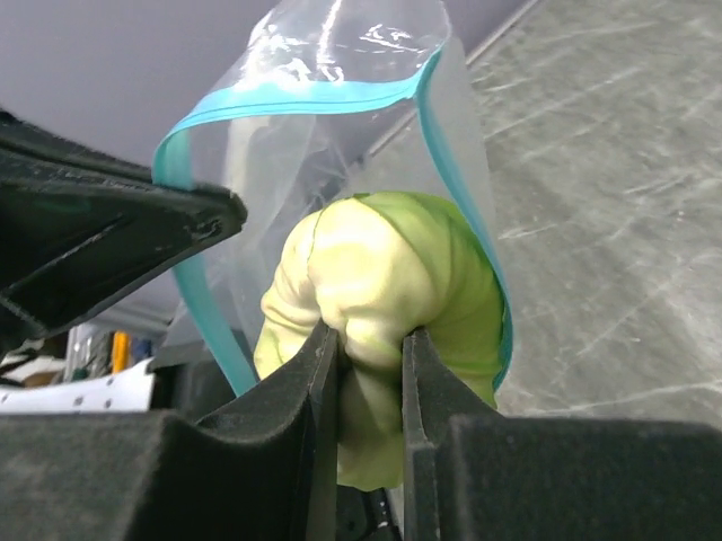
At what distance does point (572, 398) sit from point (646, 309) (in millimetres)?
70

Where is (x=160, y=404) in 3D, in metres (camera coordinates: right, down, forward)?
(-0.130, 0.087, 0.327)

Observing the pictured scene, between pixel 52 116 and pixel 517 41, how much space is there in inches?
17.12

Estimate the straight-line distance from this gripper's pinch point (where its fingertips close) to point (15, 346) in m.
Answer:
0.132

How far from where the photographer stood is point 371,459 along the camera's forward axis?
131mm

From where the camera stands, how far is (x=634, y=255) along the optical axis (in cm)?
29.6

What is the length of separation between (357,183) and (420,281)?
407 mm

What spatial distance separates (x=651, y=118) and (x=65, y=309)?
35.6cm

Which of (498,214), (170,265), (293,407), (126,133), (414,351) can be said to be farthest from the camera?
(126,133)

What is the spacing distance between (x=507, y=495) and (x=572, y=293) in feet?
1.033

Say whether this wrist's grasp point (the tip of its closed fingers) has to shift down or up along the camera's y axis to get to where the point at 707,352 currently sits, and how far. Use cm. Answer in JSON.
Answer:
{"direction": "down", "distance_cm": 2.6}

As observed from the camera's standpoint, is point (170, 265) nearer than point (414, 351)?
No

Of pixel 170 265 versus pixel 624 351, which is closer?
pixel 170 265

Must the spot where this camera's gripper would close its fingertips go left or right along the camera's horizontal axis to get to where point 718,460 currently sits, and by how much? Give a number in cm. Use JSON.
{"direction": "right", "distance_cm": 1.8}

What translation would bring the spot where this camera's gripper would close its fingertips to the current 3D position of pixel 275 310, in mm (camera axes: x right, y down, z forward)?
(-32, -5, 10)

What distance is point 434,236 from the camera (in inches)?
5.37

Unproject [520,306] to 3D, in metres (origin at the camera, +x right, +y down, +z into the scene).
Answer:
(0.113, 0.025, 0.339)

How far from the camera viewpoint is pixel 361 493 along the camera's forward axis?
0.361 m

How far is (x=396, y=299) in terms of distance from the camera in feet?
0.419

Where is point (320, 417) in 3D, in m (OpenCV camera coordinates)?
(-0.006, 0.023, 0.078)

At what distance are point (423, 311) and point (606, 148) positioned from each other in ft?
0.908

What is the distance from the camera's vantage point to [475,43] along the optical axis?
0.501 m

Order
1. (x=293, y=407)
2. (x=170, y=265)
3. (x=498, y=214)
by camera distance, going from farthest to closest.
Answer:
1. (x=498, y=214)
2. (x=170, y=265)
3. (x=293, y=407)

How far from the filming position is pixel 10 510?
1.23 inches

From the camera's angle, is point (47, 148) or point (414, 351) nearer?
point (414, 351)

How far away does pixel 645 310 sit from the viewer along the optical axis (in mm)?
281

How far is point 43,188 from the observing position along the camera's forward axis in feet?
0.525
